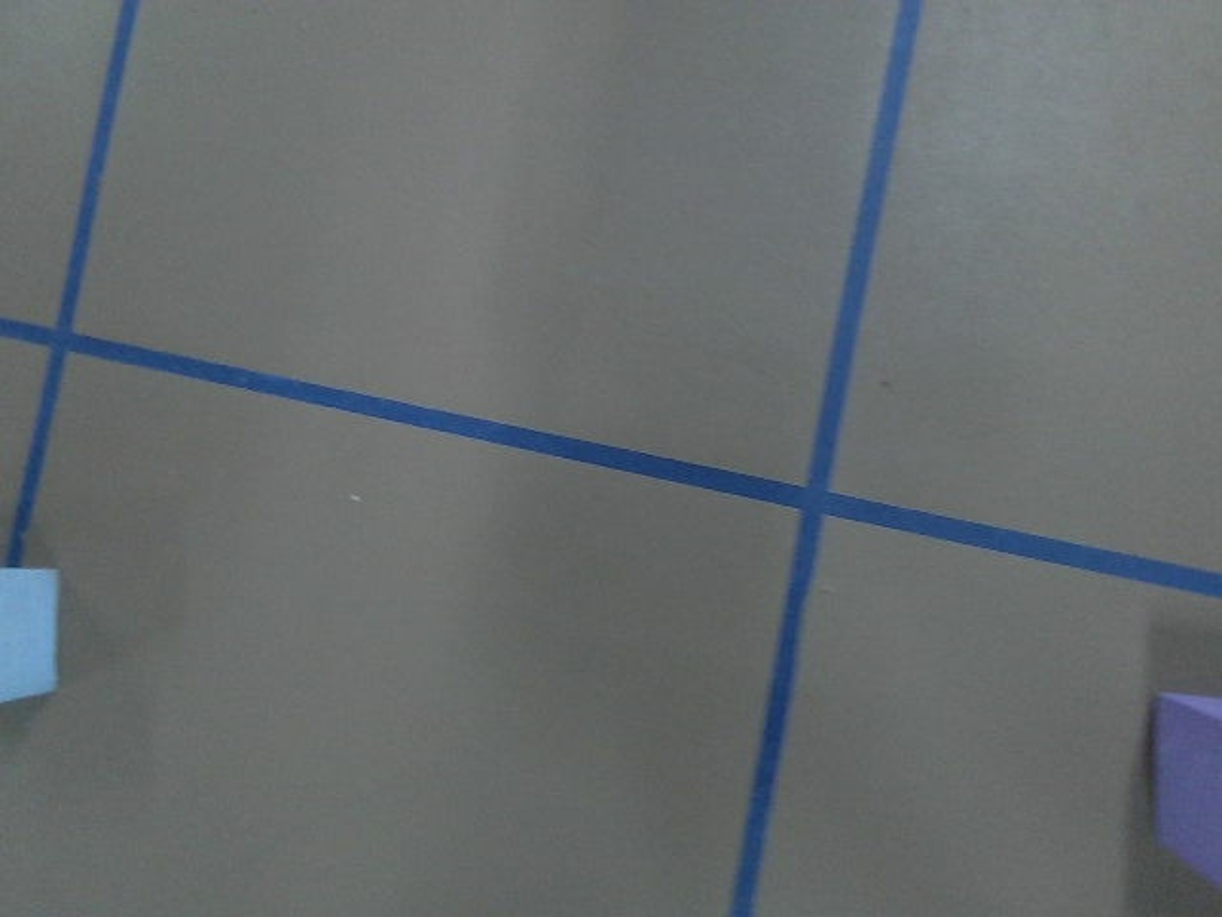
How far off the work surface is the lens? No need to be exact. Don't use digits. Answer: Forty centimetres
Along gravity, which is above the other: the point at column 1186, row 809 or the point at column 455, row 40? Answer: The point at column 1186, row 809
